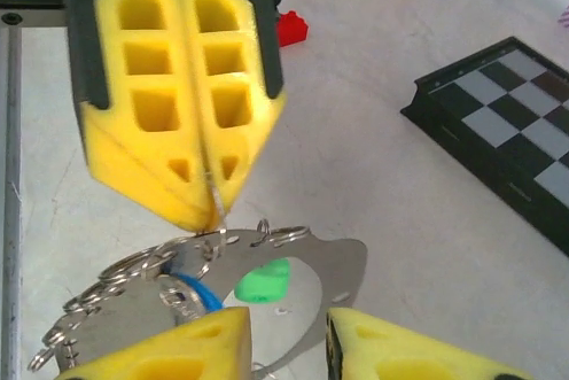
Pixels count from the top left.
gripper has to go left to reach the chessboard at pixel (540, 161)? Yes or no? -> No
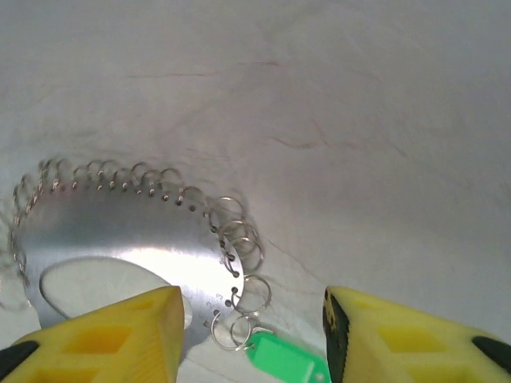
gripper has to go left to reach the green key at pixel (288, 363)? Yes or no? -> No
